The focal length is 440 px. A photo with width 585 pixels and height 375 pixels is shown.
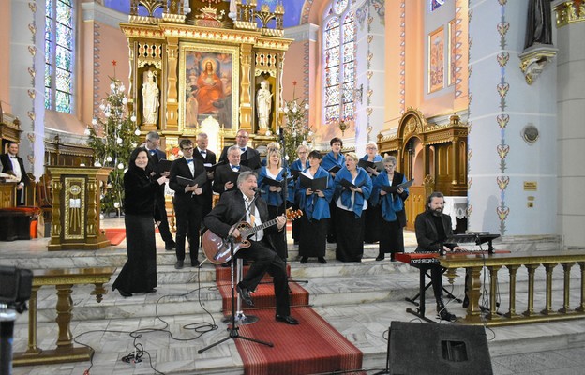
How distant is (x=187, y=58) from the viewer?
1295 centimetres

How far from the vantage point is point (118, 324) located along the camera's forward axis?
4660mm

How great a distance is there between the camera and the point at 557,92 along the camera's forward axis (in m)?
8.59

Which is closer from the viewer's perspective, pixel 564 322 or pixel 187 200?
pixel 564 322

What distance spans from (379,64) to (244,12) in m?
4.58

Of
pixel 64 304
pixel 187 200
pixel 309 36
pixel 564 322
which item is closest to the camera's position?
pixel 64 304

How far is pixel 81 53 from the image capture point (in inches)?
620

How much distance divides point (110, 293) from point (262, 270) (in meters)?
2.08

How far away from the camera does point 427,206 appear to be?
5480 mm

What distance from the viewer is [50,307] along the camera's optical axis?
4887 mm

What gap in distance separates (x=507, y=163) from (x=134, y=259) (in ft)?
22.7

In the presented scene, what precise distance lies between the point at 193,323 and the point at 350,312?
1.79 m

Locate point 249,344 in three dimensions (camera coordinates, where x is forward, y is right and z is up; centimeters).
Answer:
(407, -39, -144)

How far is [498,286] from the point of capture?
618 centimetres

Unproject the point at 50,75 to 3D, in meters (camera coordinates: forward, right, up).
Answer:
(14.18, -7.76, 3.59)

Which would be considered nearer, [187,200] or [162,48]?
[187,200]

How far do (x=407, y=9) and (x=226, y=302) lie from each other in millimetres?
11085

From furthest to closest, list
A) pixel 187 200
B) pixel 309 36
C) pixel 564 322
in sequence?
pixel 309 36 > pixel 187 200 > pixel 564 322

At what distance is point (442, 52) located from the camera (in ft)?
38.8

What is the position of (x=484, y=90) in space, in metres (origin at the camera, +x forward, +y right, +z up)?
(8.80, 3.81, 1.93)

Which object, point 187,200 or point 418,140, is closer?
point 187,200

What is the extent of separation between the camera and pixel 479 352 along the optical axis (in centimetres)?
294

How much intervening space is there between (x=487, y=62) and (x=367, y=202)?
4224mm
